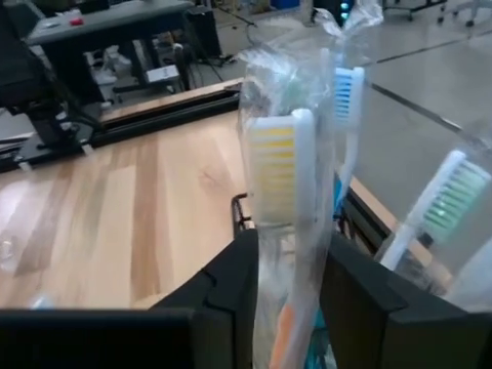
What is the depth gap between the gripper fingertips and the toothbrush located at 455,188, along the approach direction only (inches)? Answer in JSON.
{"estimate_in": 0.4}
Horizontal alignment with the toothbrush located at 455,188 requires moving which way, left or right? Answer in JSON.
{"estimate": "right"}
